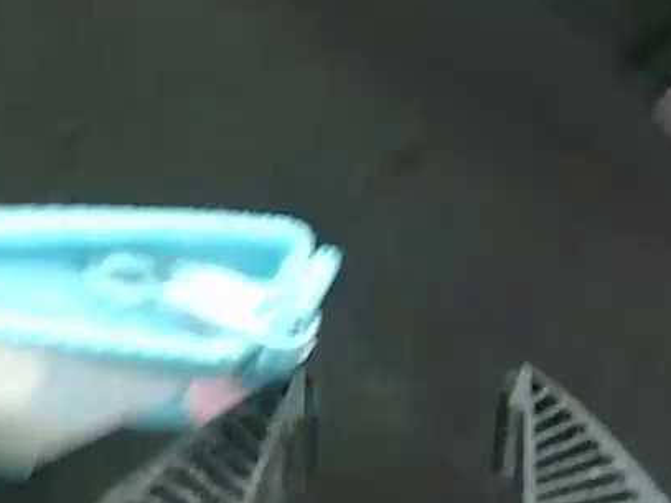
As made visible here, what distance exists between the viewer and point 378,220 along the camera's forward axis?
361 mm

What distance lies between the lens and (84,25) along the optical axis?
1.195 ft

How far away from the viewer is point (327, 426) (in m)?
0.311

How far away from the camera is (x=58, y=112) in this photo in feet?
1.115

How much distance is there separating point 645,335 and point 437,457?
0.136 meters

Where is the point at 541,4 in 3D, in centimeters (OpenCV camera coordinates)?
(12.7, -15.2, 46.0)

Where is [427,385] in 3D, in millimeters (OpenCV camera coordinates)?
(41, 60, 331)

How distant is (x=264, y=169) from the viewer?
35.6 centimetres

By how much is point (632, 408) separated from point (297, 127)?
0.699ft

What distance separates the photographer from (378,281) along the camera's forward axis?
34.7 cm

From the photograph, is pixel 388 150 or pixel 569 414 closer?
pixel 569 414

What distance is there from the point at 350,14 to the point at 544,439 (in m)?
0.340

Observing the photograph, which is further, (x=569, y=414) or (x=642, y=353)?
(x=642, y=353)

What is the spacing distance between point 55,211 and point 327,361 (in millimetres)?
131

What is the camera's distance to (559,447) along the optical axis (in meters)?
0.113

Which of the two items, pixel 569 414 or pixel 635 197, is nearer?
pixel 569 414

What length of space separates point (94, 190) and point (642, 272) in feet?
0.910

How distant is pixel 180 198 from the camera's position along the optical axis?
338mm

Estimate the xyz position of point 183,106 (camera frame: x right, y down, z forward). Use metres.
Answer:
(-0.072, -0.069, 0.359)

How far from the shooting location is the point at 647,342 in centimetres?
37.5

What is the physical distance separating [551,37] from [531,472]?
0.391 m
